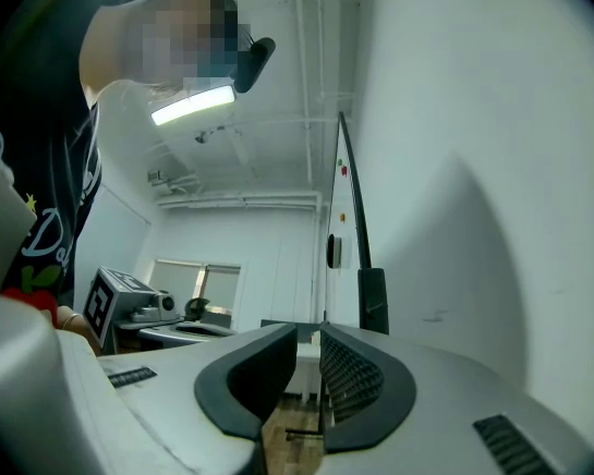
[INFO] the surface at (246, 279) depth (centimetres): 228.7
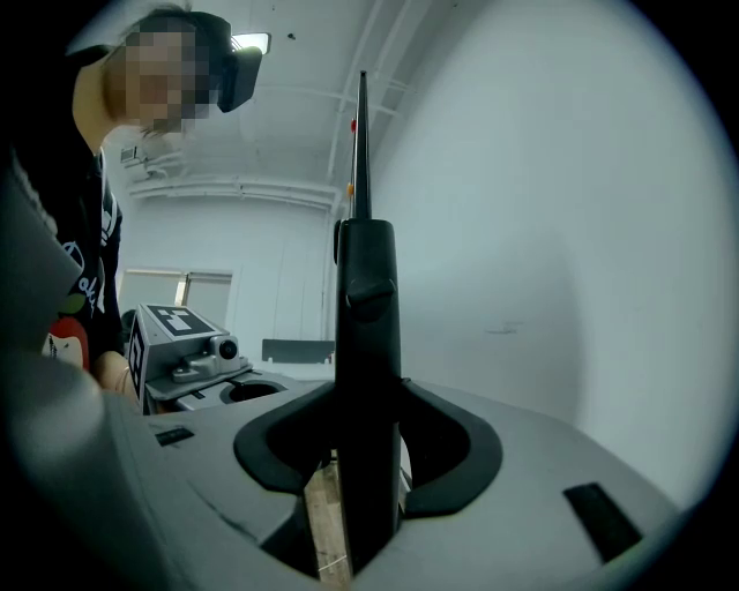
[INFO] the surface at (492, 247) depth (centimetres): 53.8
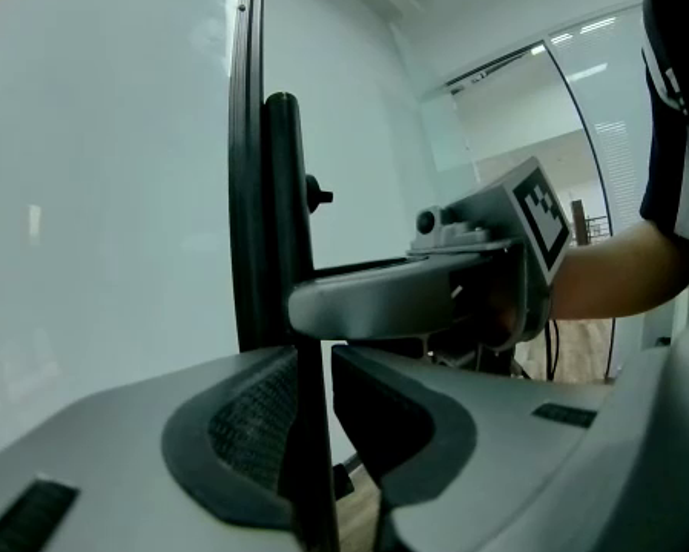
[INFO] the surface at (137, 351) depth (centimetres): 42.2
